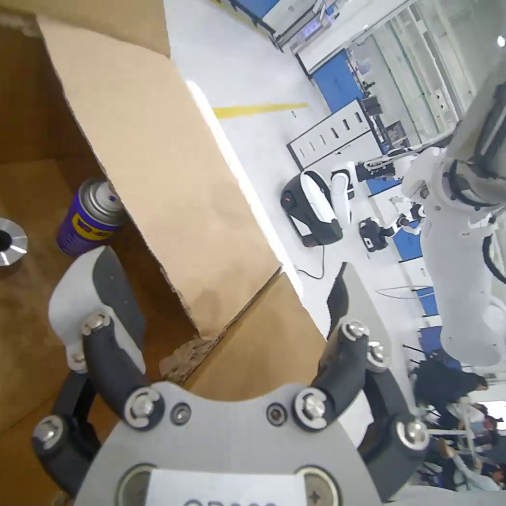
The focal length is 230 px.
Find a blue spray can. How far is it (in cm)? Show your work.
Pixel: (93, 218)
Edge pixels: (71, 203), (107, 238)
Apparent size = √((107 − 71)² + (238 − 203)²) = 50 px
Actual size ≈ 4.0 cm
Depth = focal length × actual size / apparent size = 230 × 4.0 / 50 = 18.4 cm
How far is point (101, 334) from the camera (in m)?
0.079
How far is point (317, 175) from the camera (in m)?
1.992
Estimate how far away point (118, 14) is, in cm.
16.0
